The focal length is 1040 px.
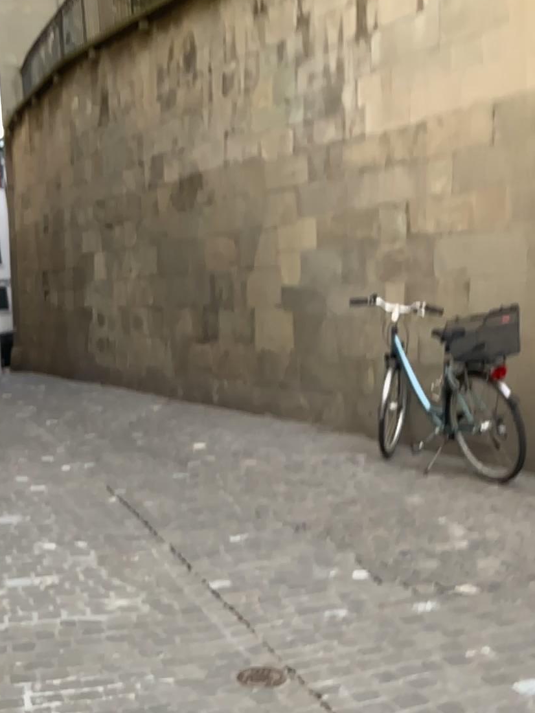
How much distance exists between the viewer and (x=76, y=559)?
492 cm

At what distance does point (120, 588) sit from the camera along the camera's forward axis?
180 inches

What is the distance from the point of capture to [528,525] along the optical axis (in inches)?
195

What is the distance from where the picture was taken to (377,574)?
15.0 feet

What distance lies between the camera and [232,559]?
4.92m

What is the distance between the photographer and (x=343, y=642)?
392 cm

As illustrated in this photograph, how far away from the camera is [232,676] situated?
360 cm

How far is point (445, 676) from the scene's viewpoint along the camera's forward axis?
138 inches
